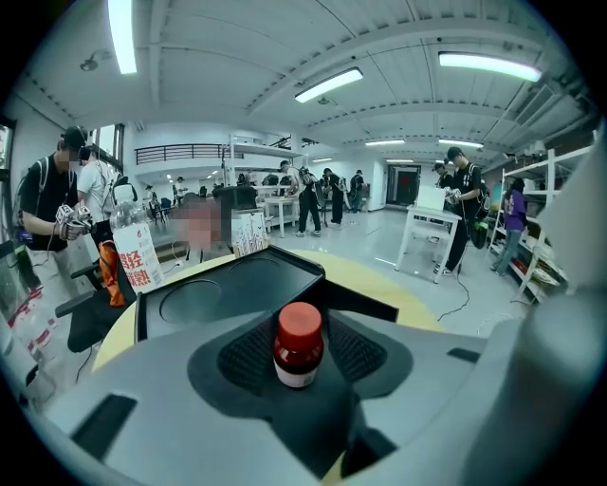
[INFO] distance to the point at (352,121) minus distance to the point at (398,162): -188cm
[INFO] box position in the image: (219,284)
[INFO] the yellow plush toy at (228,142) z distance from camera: no yellow plush toy in view
